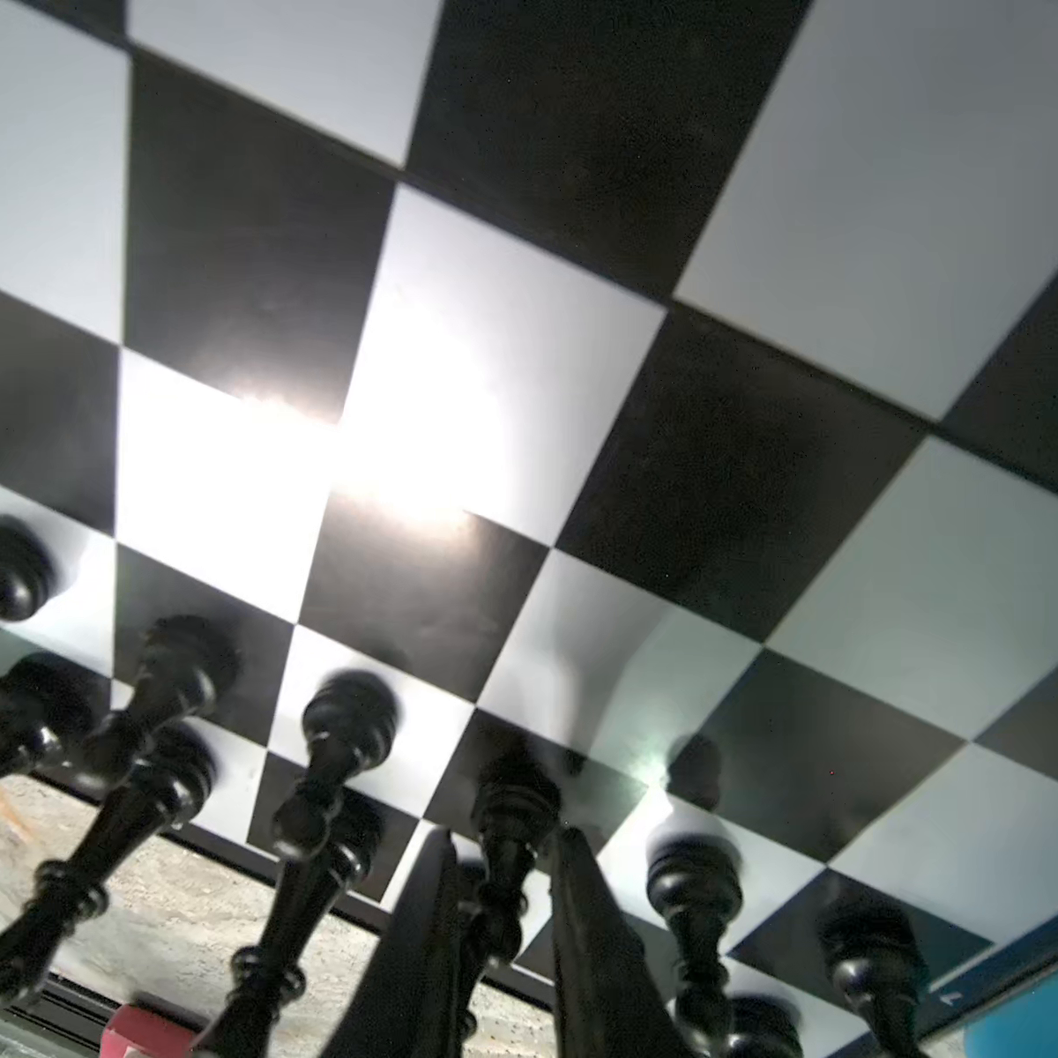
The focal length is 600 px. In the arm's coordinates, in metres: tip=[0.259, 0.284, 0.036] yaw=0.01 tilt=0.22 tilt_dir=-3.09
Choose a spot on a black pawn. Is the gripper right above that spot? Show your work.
Black pawn: at (346, 721)
Spot straight below the gripper: (499, 841)
Offset right in the image ≈ -0.027 m
Offset up in the image ≈ 0.016 m
Image right, in the arm's axes = (cos(yaw), sin(yaw)) = (cos(0.01), sin(0.01)) = (1.000, 0.010)
Image up, in the arm's axes = (-sin(yaw), cos(yaw)) = (-0.010, 1.000)
Move = offset right × image right + offset up × image up = -0.027 × (1.000, 0.010) + 0.016 × (-0.010, 1.000) = (-0.027, 0.016) m
Goal = tip + move = (0.259, 0.284) + (-0.027, 0.016) = (0.232, 0.300) m
Distance to move = √((-0.027)² + 0.016²) = 0.031 m
Lined up (within 0.02 m)? 0.031 ≥ 0.02, so no
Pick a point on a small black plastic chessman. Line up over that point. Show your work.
Small black plastic chessman: at (163, 791)
Spot straight below the gripper: (499, 841)
Offset right in the image ≈ -0.064 m
Offset up in the image ≈ -0.004 m
Image right, in the arm's axes = (cos(yaw), sin(yaw)) = (cos(0.01), sin(0.01)) = (1.000, 0.010)
Image up, in the arm's axes = (-sin(yaw), cos(yaw)) = (-0.010, 1.000)
Move = offset right × image right + offset up × image up = -0.064 × (1.000, 0.010) + (-0.004) × (-0.010, 1.000) = (-0.064, -0.005) m
Goal = tip + move = (0.259, 0.284) + (-0.064, -0.005) = (0.195, 0.279) m
Distance to move = √((-0.064)² + (-0.005)²) = 0.064 m
Lined up already (within 0.02 m)? 0.064 ≥ 0.02, so no
